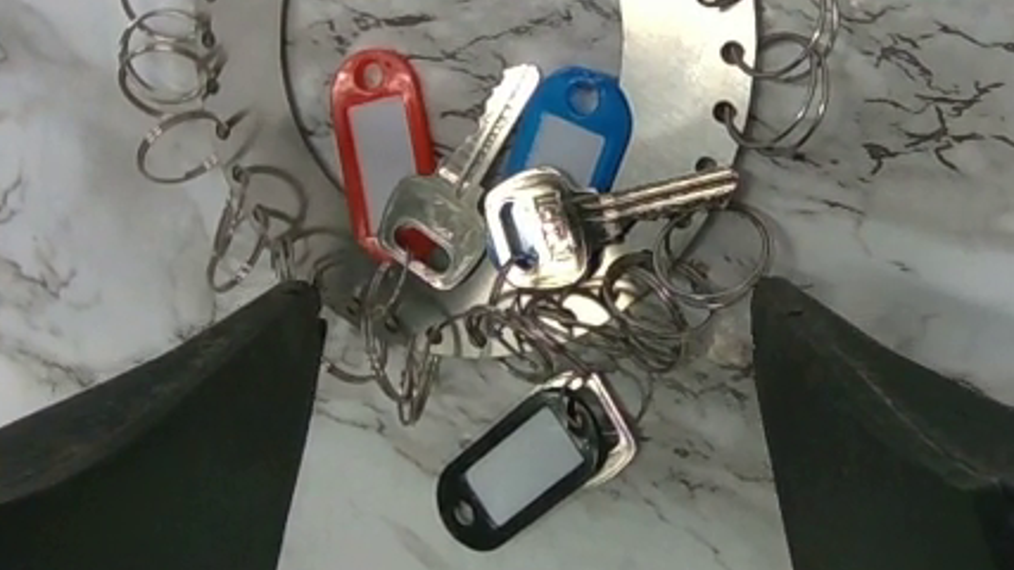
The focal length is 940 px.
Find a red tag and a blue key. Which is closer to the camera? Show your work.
Red tag: at (381, 124), depth ≈ 21.3 cm
Blue key: at (575, 124), depth ≈ 19.2 cm
Comparison: 19.2 < 21.3
Closer: blue key
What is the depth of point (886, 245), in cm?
17.4
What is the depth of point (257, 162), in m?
0.231
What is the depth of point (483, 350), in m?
0.211
